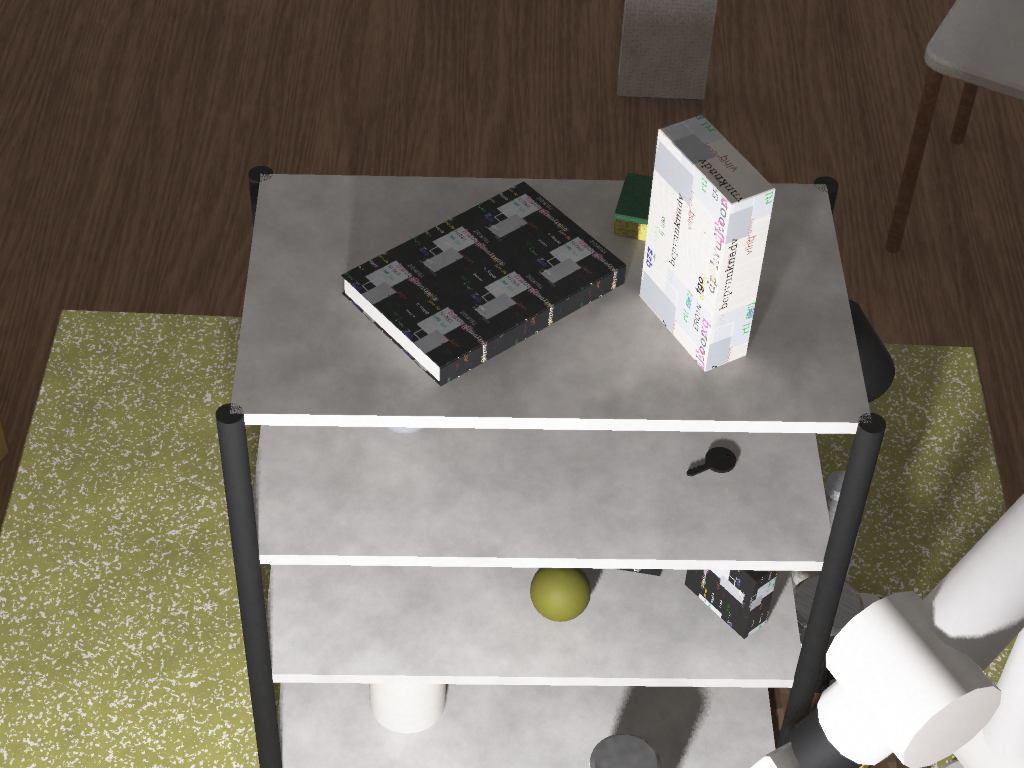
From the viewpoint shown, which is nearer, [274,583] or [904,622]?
[904,622]

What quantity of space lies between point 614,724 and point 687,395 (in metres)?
0.528

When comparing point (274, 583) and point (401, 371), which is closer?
point (401, 371)

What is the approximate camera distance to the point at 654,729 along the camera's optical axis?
1856 mm

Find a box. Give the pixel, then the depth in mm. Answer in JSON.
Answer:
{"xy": [705, 241], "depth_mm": 1394}

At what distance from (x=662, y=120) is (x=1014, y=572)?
2590mm

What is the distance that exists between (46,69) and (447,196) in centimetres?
248.8

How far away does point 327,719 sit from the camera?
1852mm

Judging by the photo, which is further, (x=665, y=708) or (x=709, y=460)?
(x=665, y=708)

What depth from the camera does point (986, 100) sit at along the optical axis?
12.778ft

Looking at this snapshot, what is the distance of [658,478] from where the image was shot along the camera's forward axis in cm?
162.2

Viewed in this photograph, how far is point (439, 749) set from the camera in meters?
1.832

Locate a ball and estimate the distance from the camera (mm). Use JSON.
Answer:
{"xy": [560, 593], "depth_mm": 1689}

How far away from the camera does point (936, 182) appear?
3.706m

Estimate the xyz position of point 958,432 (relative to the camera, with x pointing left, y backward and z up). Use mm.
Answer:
(-523, -2167, -57)

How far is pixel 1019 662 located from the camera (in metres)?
1.596

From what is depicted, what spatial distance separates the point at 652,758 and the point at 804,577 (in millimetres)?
344

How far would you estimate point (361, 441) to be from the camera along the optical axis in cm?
164.1

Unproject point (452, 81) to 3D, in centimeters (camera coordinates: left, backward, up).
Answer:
(12.5, -388.1, 63.5)
